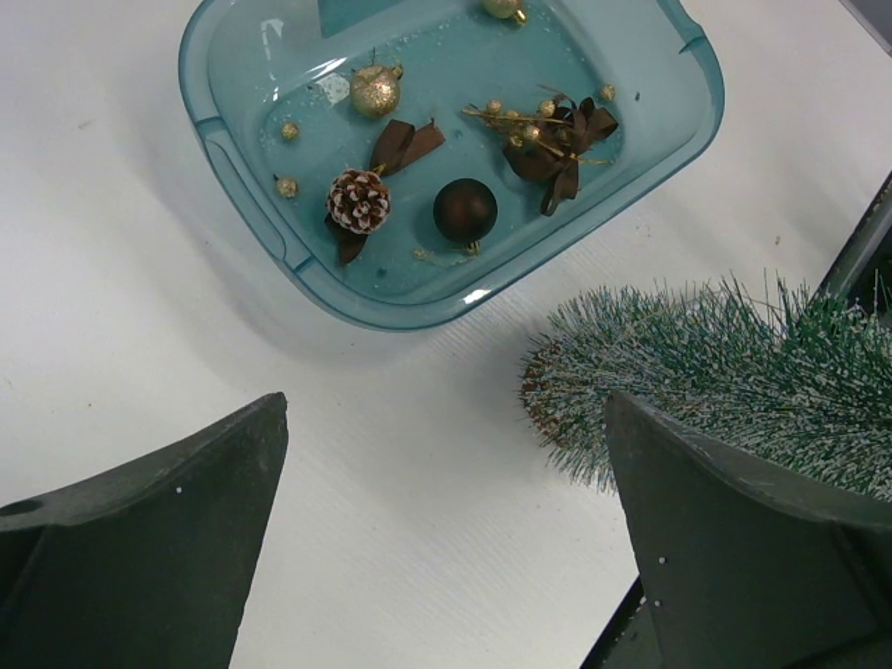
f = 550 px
Gripper pointing at the small gold ball located at (374,91) with under 43mm of offset from its axis?
No
200mm forward along the gripper axis — would that still leave it short of the dark brown ball located at (464,209)?
Yes
Tell me the sideways offset of the pinecone relative to the end effector. Reply in plain English.
The side offset from the fingertips to the pinecone works out to 61mm to the left.
left or right for the dark brown ball located at (464,209)
Reply in plain English.
The lateral correction needed for the dark brown ball located at (464,209) is to the right.
